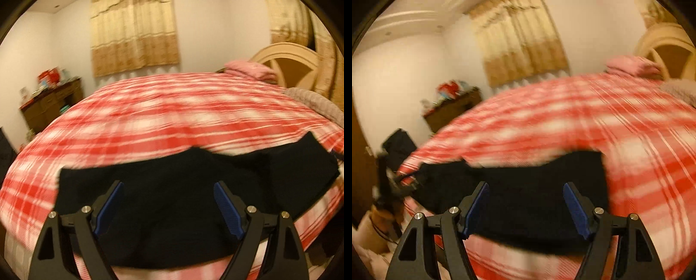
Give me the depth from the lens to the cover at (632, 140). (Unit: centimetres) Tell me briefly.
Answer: It's about 19.6cm away.
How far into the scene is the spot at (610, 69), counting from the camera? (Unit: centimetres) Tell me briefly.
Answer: 99.3cm or so.
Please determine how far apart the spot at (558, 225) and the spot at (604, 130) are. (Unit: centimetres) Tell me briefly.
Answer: 24.1cm
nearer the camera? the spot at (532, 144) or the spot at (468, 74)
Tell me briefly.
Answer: The spot at (532, 144) is in front.
